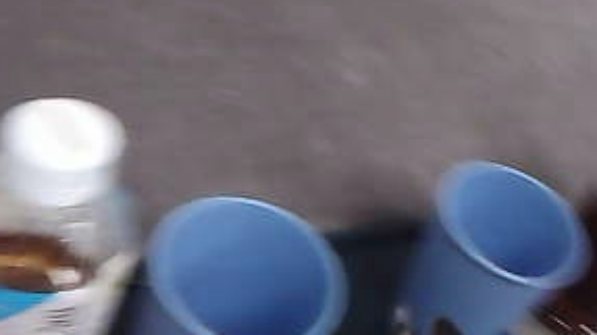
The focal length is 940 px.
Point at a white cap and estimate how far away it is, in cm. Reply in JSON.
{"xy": [59, 144], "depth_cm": 28.3}
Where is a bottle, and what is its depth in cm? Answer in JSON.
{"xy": [26, 236], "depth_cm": 28.7}
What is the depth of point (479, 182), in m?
0.534
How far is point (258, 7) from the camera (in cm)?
75.5
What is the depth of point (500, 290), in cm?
48.7
